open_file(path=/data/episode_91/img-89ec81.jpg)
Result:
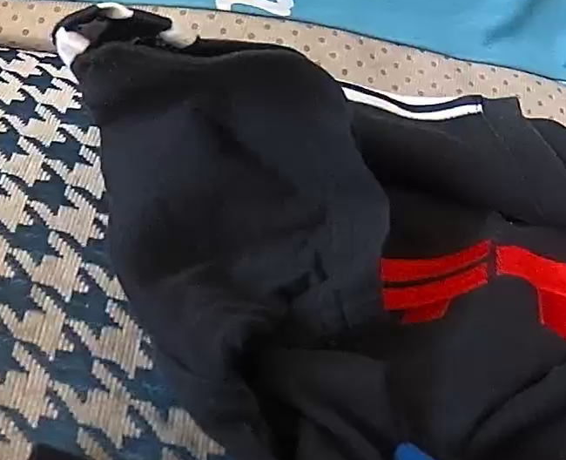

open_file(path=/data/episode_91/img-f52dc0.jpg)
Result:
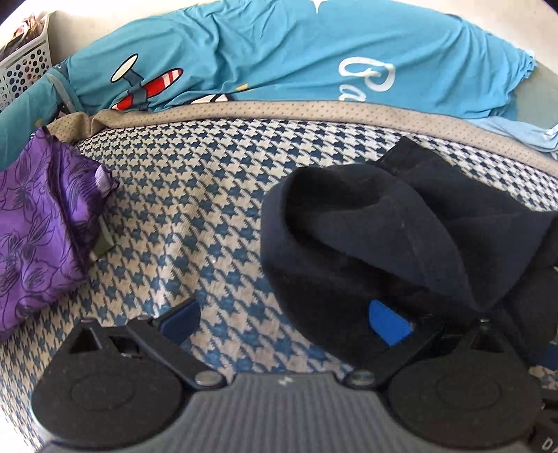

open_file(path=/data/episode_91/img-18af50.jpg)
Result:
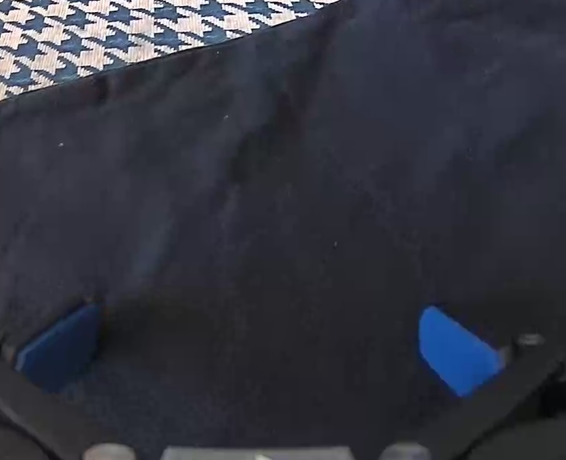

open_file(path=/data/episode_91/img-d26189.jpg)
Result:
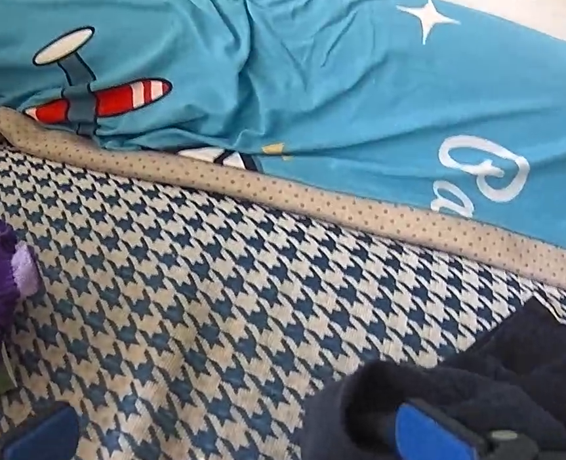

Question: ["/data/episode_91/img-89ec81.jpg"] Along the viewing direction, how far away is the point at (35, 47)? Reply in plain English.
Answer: Estimated at 29 centimetres.

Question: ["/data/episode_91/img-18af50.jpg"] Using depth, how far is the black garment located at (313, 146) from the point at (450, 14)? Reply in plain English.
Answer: It's about 11 centimetres.

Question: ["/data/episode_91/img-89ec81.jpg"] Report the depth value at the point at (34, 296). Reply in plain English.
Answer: That's 19 centimetres.

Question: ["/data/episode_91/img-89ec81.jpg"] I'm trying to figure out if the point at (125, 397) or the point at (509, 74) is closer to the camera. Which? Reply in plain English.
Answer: The point at (125, 397) is the nearer one.

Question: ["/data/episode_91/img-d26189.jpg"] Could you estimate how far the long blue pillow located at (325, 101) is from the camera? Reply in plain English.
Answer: 39 centimetres or so.

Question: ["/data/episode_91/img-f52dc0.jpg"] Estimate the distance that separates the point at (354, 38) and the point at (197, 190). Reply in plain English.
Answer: Estimated: 28 centimetres.

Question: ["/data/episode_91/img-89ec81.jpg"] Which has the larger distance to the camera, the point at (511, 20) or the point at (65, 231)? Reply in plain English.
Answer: It would be the point at (511, 20).

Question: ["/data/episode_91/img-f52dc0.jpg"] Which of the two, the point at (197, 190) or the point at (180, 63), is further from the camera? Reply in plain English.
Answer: The point at (180, 63) is more distant.

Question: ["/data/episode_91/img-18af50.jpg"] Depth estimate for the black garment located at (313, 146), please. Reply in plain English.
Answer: It's 19 centimetres away.

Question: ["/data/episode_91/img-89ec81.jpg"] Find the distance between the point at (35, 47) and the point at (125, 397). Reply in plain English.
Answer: Approximately 19 centimetres.

